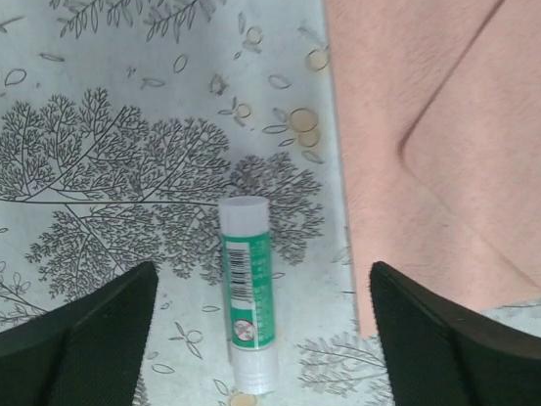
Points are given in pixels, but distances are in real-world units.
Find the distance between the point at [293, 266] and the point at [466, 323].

10.1 centimetres

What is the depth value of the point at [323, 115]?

17.3 centimetres

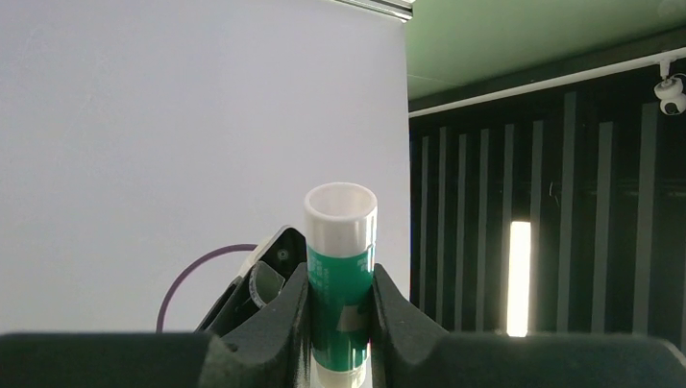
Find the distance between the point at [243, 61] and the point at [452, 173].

223.5 centimetres

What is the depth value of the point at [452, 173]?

278.6 centimetres

